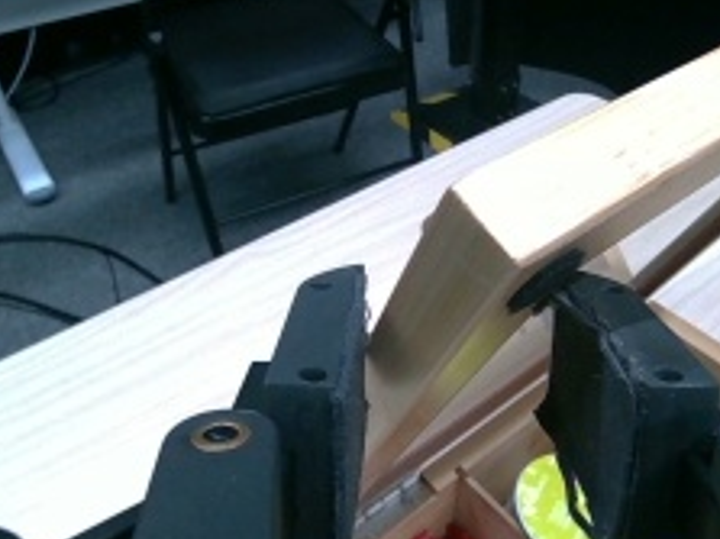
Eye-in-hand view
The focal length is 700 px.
The spot at pixel <385, 195> is it farther from camera than the spot at pixel <711, 1>? no
Work out which of the spot at pixel <592, 453> and the spot at pixel <153, 14> is closer to the camera. the spot at pixel <592, 453>
Is it the spot at pixel <130, 488> or the spot at pixel <150, 101> that's farther from the camera? the spot at pixel <150, 101>
How far apart, point to point, are the spot at pixel <150, 101> and the spot at pixel <592, 453>? 204.5 centimetres
How far does the camera sit from the spot at pixel <295, 398>? 7.6 centimetres
